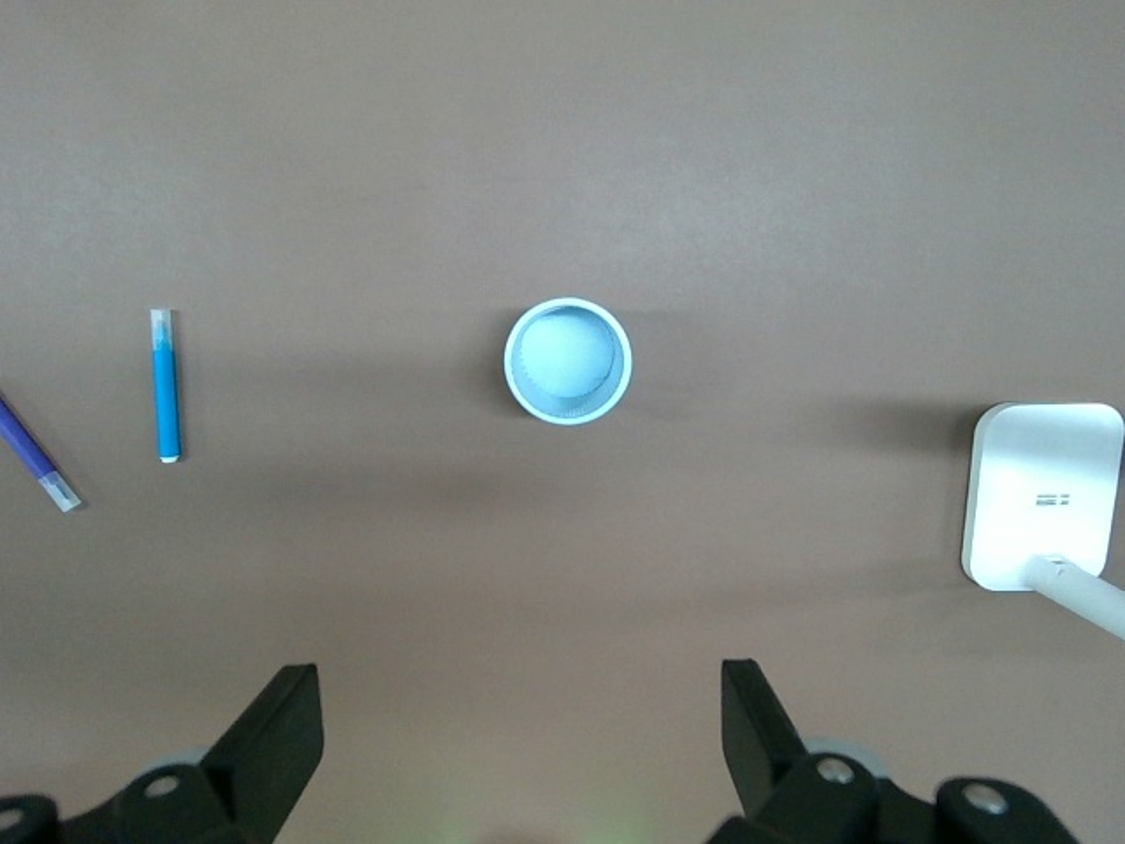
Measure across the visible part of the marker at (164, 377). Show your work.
Real size ≈ 12.9 cm
Opposite edges: (160, 309), (169, 460)
Size in pixels = √((169 - 160)² + (460 - 309)²) = 151 px
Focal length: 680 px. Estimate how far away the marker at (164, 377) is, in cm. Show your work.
Distance = focal length · real size / size in pixels = 680 · 12.9 / 151 = 58.1 cm
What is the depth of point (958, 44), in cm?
52.4
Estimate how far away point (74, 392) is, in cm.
58.4
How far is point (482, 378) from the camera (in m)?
0.580
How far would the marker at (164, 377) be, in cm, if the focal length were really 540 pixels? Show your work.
Distance = focal length · real size / size in pixels = 540 · 12.9 / 151 = 46.1 cm
